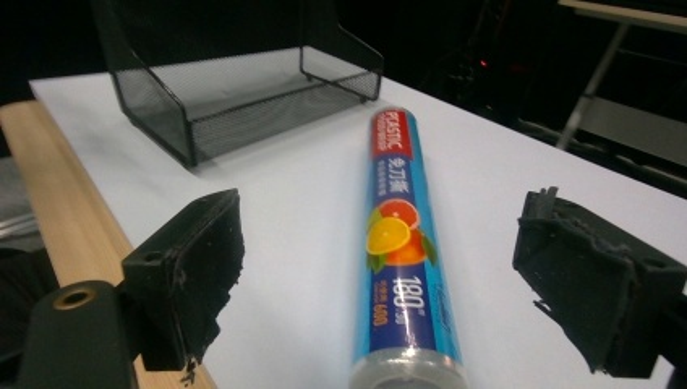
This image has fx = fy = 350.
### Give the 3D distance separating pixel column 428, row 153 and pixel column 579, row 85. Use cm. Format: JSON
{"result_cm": 163.2}

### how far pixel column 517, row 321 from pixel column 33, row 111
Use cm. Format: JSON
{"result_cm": 60.2}

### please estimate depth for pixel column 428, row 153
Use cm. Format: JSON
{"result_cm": 44.6}

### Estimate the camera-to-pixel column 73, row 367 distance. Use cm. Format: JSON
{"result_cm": 4.6}

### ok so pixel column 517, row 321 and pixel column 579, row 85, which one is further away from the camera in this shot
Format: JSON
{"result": "pixel column 579, row 85"}

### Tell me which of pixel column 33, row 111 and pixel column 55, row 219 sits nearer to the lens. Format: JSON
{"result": "pixel column 55, row 219"}

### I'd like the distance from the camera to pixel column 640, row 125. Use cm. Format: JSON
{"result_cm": 144.3}

